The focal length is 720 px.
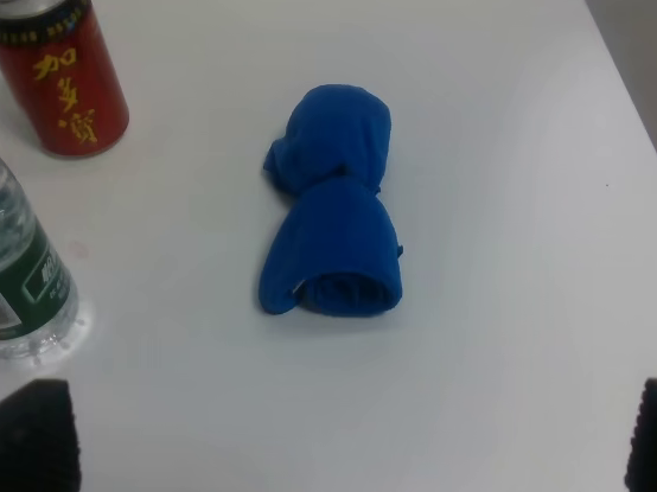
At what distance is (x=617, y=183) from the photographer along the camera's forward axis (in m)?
0.475

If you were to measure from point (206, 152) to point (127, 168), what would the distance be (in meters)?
0.053

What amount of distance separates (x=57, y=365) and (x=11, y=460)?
0.330 meters

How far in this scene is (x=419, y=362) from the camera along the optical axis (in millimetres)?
399

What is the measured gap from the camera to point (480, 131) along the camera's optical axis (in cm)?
50.5

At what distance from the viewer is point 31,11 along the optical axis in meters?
0.406

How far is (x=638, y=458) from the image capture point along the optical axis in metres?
0.110

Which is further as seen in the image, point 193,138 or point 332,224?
point 193,138

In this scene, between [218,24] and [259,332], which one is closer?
[259,332]

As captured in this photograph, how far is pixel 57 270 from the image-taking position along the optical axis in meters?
0.381

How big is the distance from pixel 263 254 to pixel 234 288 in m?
0.030

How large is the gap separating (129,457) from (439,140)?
0.933 ft

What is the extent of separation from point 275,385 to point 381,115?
183mm

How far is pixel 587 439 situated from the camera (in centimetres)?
37.2

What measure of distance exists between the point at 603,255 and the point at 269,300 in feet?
0.672

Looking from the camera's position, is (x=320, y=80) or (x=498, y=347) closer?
(x=498, y=347)

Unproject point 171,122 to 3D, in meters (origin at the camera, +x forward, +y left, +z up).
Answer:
(0.511, 0.110, 0.086)

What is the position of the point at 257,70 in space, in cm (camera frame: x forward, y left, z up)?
(54.5, 5.3, 13.1)

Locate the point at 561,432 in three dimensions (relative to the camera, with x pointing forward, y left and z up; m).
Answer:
(0.374, -0.121, -0.097)

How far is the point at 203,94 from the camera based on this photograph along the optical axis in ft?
1.735

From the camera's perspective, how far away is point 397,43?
22.16 inches
